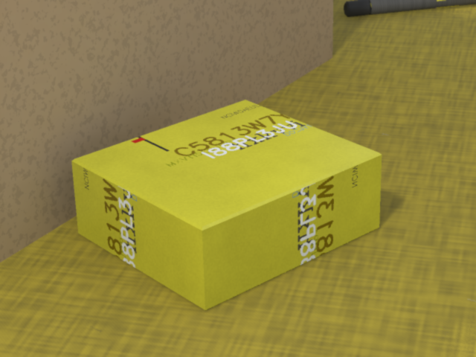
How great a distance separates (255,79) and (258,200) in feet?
0.522

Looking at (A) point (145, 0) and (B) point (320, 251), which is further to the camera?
(A) point (145, 0)

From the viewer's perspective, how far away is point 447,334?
0.353 m

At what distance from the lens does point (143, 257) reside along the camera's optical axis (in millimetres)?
387

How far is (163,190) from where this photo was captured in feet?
1.246

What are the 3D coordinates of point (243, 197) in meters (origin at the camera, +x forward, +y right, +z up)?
(0.373, 0.002, -0.006)

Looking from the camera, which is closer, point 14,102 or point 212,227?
point 212,227

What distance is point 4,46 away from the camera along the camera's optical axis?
37.9 centimetres

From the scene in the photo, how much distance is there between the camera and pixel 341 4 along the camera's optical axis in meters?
0.665

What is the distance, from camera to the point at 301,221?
385mm

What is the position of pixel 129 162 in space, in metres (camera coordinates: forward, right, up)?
(0.400, -0.038, 0.006)

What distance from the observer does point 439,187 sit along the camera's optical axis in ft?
1.461

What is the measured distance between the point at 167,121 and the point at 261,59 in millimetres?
73

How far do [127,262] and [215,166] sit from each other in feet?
0.147

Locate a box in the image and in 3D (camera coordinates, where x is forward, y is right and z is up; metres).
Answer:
[227,199], at (0.372, -0.003, -0.007)

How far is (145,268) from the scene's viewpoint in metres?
0.388

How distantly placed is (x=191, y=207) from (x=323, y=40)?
0.735 feet
